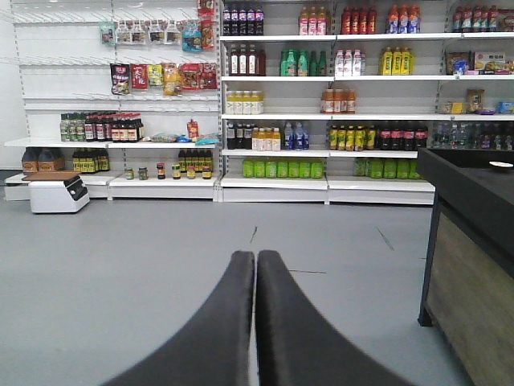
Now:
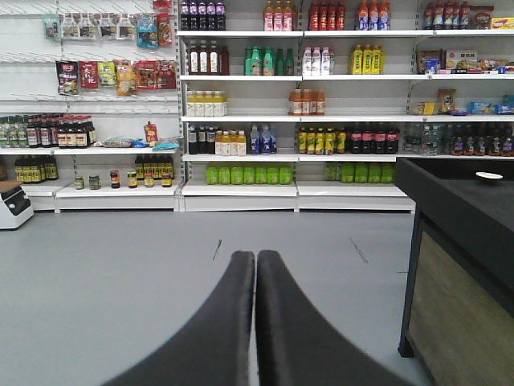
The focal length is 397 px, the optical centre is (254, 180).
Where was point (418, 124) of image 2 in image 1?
[446, 122]
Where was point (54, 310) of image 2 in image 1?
[116, 277]
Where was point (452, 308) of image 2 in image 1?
[463, 275]
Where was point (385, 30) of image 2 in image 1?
[415, 33]
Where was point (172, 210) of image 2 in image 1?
[211, 200]
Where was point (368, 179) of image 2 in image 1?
[396, 175]
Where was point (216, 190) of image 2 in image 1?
[252, 182]
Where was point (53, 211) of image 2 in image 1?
[106, 199]
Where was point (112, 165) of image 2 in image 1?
[157, 158]
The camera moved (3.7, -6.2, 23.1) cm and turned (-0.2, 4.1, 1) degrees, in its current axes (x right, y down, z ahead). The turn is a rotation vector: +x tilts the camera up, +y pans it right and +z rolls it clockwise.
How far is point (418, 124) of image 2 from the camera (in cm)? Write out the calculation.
In image 1: (446, 122)
Lens distortion: small
Without the rotation = (446, 122) rotated by (0.2, -4.1, -1) degrees = (411, 119)
Parallax in x = 411 − 418 = -7 px, too small to triangulate
Depth ≈ 301.6 cm
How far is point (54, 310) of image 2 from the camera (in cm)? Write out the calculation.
In image 1: (116, 277)
Lens distortion: small
Without the rotation = (116, 277) rotated by (0.2, -4.1, -1) degrees = (85, 281)
Parallax in x = 85 − 54 = 31 px
Pixels from centre = 85 − 254 = -169 px
Depth = (focal length × move right − pixels from centre × move ahead) / parallax = (397 × 3.7 − (-169) × 23.1) / 31 = (1468.9 − (-3903.9)) / 31 = 5372.8 / 31 = 173.3 cm
